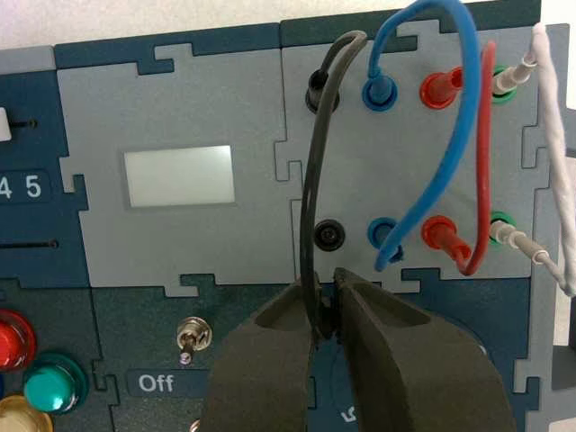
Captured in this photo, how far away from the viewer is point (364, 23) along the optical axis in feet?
0.487

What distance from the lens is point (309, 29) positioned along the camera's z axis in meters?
0.152

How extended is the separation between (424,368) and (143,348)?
15.6 centimetres

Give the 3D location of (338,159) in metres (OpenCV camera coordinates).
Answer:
(0.021, -0.024, 0.159)

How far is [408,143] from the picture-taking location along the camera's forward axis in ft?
0.504

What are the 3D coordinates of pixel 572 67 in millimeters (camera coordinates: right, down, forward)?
(168, -87, 215)

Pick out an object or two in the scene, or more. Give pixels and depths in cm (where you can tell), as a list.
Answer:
- empty black socket (328, 236): 16.4 cm
- black wire (313, 208)

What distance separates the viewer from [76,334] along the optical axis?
0.193m

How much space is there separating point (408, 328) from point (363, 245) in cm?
7.9

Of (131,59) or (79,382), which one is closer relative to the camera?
(131,59)

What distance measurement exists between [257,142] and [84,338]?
0.429 ft

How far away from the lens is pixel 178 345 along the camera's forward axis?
178 mm

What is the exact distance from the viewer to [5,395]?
0.207 m

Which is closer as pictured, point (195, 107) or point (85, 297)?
point (195, 107)

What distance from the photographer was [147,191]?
0.175 m

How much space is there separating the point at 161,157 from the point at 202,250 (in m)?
0.045

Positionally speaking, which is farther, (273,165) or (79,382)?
(79,382)

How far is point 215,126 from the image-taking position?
165 millimetres
